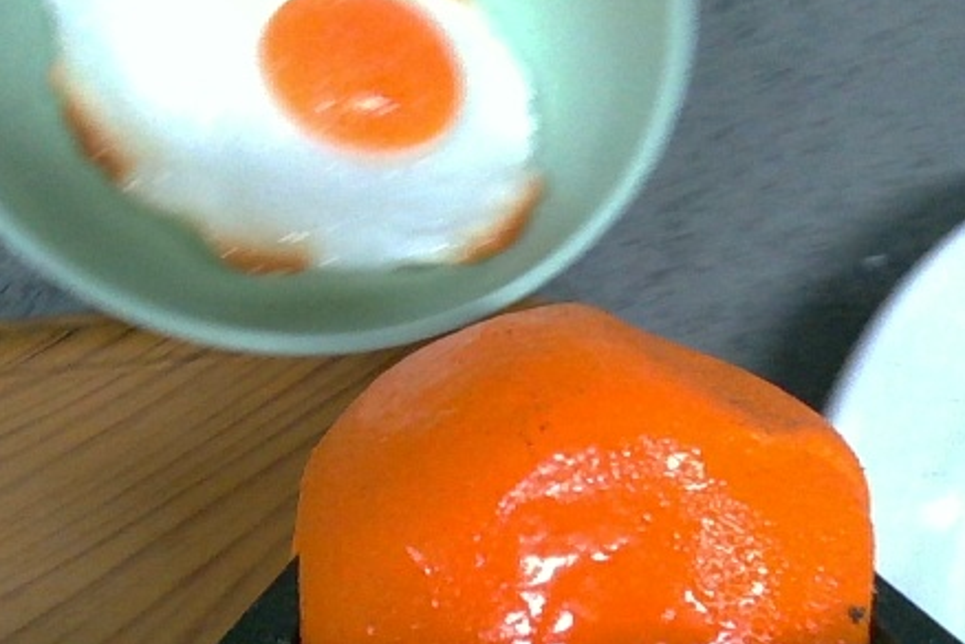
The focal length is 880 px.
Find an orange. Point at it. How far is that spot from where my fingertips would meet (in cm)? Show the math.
Where the fingertips would meet: at (576, 572), depth ≈ 10.2 cm
Orange: at (573, 530), depth ≈ 7.4 cm
Ahead = object depth - fingertip depth = 7.4 - 10.2 = -2.8 cm
Right of the fingertips ≈ -0.3 cm
Down from the fingertips ≈ -0.9 cm
Straight-line distance = sqrt(ahead^2 + right^2 + down^2) = sqrt((-2.8)^2 + (-0.3)^2 + (-0.9)^2) = 3.0 cm
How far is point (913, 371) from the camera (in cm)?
18.2
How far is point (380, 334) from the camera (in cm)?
13.9
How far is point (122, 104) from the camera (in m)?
0.162
